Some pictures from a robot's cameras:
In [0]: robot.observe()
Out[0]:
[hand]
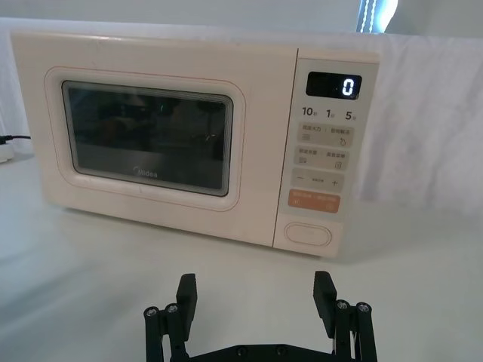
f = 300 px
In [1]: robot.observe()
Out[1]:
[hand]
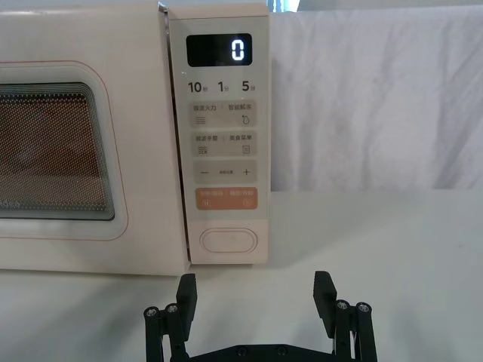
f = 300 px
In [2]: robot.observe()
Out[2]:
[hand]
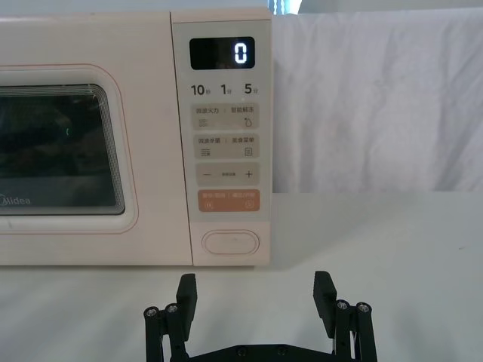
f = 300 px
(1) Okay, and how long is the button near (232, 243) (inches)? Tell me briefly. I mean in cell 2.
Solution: Around 2.2 in, longest side.
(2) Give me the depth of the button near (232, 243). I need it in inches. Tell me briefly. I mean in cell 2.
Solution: Its depth is about 11.7 in.
